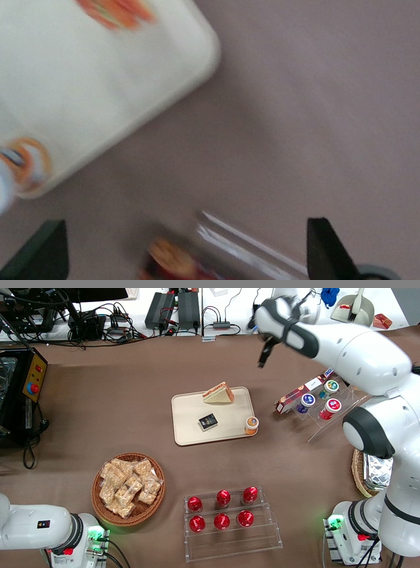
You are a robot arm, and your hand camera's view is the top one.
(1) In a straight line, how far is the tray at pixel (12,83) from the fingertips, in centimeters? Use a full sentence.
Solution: The tray at pixel (12,83) is located 32.4 cm from the end effector's fingertips.
